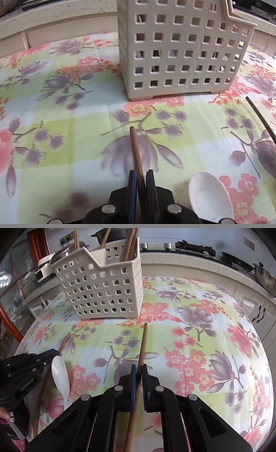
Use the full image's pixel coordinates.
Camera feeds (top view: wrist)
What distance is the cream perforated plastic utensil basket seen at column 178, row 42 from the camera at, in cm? 15.2 cm
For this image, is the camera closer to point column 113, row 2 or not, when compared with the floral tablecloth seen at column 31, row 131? No
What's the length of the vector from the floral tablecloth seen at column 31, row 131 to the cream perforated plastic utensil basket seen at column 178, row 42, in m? 0.178 m
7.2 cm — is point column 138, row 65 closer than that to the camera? No
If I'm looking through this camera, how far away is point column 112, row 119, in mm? 177 mm
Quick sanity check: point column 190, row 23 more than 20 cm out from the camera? No
